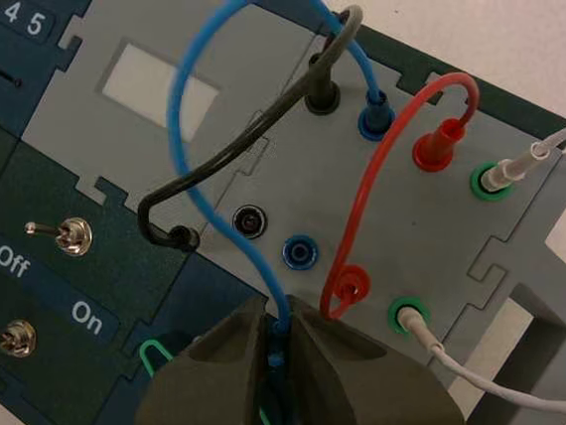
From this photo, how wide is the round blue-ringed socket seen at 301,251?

Best guess: 1.4 centimetres.

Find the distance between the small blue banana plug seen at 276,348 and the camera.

12.9 centimetres, roughly.

